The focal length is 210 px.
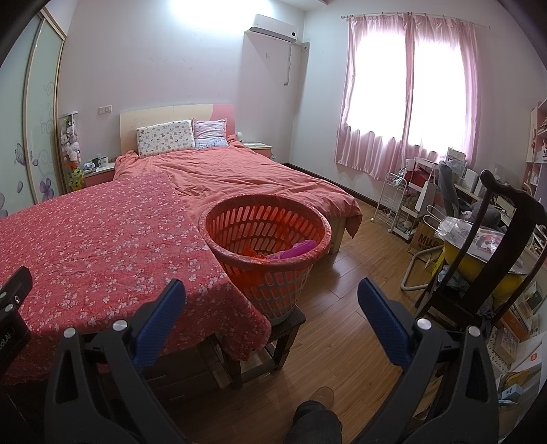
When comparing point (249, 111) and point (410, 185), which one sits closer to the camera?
point (410, 185)

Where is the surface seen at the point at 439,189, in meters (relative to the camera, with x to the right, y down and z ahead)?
(1.029, -0.213, 0.980)

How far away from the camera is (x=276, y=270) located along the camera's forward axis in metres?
0.317

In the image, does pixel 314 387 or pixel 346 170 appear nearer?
pixel 314 387

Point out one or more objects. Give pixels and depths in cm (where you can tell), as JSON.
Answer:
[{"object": "chair", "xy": [496, 246]}, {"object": "stool", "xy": [291, 323], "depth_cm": 53.0}, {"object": "orange basket", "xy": [267, 239], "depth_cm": 59.2}]

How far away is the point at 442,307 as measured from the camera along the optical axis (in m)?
0.633

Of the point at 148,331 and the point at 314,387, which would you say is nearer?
the point at 148,331

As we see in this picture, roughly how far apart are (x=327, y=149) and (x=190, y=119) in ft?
6.161

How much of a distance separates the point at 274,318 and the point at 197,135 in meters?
2.323

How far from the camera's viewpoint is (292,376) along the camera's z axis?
0.744 meters

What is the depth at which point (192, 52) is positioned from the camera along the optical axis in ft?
5.890

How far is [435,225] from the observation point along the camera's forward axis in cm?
136.9

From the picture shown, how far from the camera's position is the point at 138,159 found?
1.798 metres

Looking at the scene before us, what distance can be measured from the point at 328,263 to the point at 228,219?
3.520ft

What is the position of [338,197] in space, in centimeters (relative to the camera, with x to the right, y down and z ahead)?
(41.1, -15.8, 125.0)

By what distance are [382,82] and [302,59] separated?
1514mm

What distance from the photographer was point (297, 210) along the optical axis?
525 mm

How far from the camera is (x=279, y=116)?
2958 millimetres
